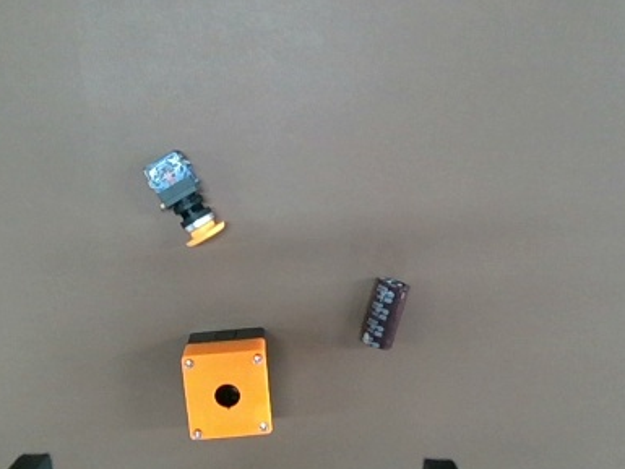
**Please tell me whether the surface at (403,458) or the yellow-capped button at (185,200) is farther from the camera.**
surface at (403,458)

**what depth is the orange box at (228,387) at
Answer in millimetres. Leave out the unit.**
547

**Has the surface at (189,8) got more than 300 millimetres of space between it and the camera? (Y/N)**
Y

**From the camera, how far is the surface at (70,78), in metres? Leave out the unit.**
0.535

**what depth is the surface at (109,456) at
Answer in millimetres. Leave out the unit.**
601

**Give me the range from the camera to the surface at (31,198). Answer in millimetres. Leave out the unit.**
550

